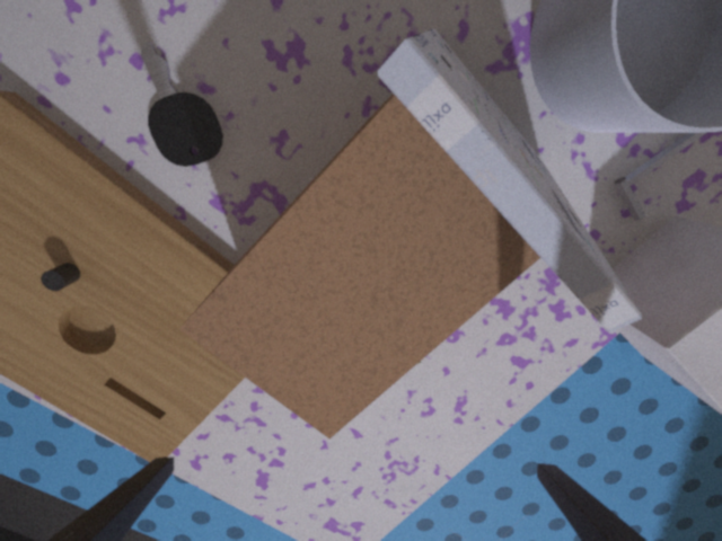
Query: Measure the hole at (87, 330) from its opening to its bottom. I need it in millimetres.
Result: ~8 millimetres
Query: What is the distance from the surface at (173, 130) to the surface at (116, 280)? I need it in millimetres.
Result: ~71 millimetres
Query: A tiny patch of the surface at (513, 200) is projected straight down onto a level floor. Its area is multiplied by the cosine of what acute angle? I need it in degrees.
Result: ~19 degrees
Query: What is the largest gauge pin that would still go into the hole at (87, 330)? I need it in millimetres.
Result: ~26 millimetres
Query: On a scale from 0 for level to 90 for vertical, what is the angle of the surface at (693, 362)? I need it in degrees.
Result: ~0 degrees
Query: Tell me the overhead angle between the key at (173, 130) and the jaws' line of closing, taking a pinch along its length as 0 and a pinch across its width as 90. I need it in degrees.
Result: ~72 degrees
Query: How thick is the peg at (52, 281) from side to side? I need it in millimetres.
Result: ~9 millimetres
